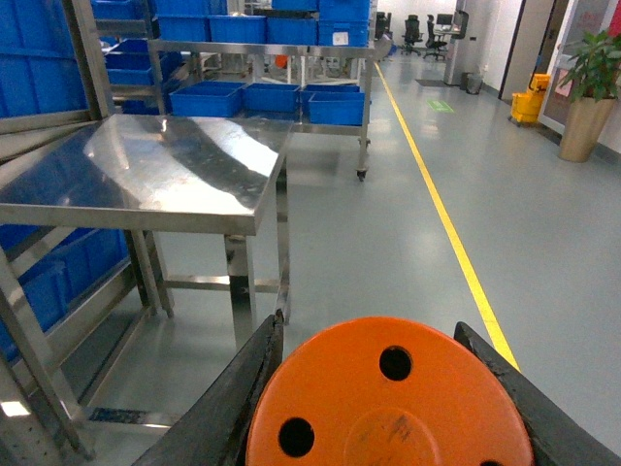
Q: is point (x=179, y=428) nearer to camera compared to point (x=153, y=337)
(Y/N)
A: Y
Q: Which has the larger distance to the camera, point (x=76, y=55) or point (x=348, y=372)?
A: Point (x=76, y=55)
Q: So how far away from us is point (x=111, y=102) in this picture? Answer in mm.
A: 1137 millimeters
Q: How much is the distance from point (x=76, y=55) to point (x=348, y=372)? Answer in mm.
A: 1288 millimeters
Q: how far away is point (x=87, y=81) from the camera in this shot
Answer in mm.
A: 1075 millimeters
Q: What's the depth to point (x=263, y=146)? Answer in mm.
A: 957 millimeters
